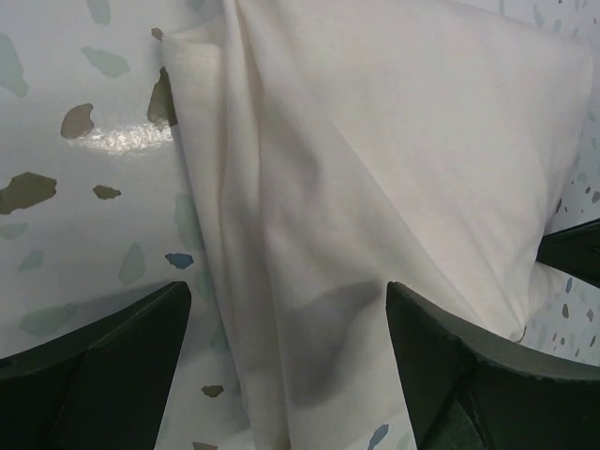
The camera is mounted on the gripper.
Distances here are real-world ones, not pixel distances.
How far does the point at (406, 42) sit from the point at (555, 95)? 14.4 centimetres.
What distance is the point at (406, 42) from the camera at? 17.2 centimetres.
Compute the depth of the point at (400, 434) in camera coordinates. 24.0 centimetres.
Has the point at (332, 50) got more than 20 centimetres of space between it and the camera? No.
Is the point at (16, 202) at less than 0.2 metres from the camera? Yes.
